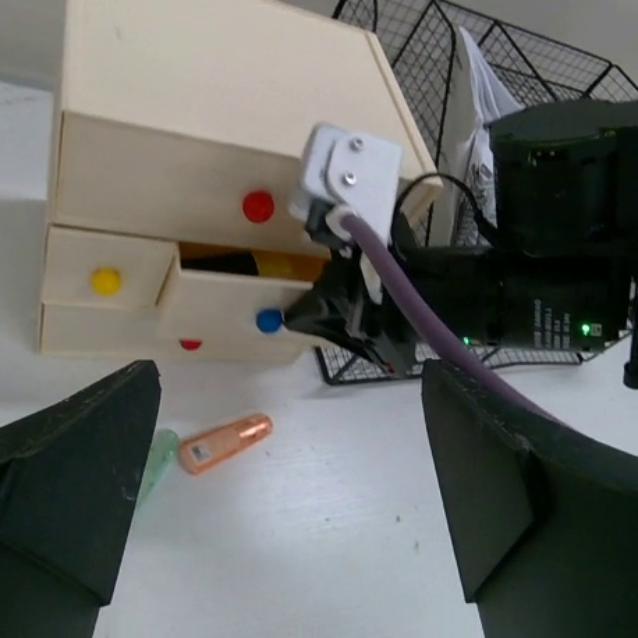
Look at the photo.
Comparing the yellow knob at [103, 279] with the red knob at [258, 206], which one lies closer to the fingertips of the gripper?
[A] the red knob [B] the yellow knob
Answer: A
is the claw on the left of the blue knob at [270, 316]?
[A] Yes [B] No
Answer: B
Is 300 mm of forward travel enough to carry the fingertips beyond the point where they line up with the blue knob at [270, 316]?
[A] Yes [B] No
Answer: A
On the screen, to get to the red knob at [258, 206], which vertical direction does the blue knob at [270, 316] need to take?
[A] down [B] up
Answer: B
